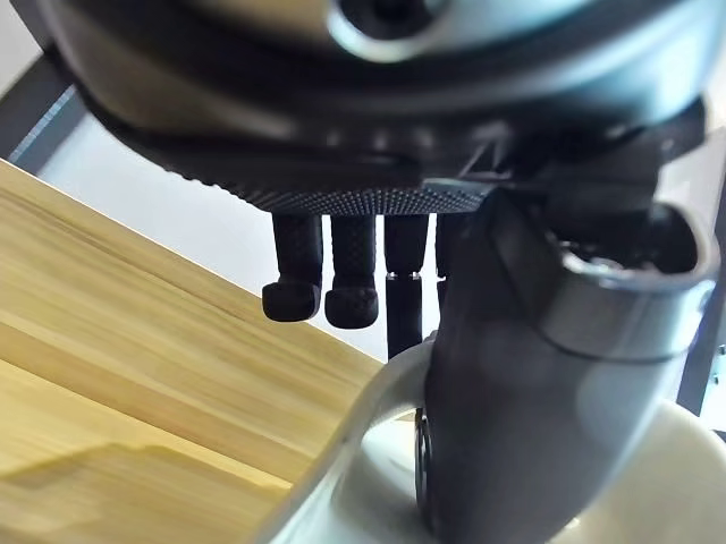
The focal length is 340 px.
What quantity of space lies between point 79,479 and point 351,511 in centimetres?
9.1

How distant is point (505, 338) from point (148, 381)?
0.392 ft

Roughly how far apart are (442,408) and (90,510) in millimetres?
117

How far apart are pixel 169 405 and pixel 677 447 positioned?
19.8 centimetres

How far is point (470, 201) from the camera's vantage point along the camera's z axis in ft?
0.201

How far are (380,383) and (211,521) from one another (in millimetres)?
92

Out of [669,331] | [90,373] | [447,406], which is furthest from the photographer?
[90,373]

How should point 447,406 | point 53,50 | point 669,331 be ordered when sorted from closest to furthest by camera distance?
point 669,331 < point 447,406 < point 53,50

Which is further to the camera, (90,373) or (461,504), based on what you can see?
(90,373)

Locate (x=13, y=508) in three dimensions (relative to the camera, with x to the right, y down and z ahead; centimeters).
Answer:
(-10.5, 6.3, 9.2)

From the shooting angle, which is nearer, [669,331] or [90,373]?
[669,331]

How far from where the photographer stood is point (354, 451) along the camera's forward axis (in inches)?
2.76

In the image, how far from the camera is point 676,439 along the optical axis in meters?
0.135

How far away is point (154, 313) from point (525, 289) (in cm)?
11.6

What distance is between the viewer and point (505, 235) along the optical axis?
0.160 feet

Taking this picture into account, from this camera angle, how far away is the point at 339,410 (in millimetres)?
135

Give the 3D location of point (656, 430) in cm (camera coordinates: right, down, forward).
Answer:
(11.1, 5.6, 13.3)

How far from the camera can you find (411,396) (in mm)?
71

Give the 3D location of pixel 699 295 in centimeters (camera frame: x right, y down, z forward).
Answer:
(3.6, 0.1, 3.8)

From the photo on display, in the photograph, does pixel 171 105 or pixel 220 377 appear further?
pixel 220 377

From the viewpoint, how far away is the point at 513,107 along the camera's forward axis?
1.66 inches

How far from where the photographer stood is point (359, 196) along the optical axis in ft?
0.233

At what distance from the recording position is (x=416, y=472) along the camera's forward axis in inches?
2.87
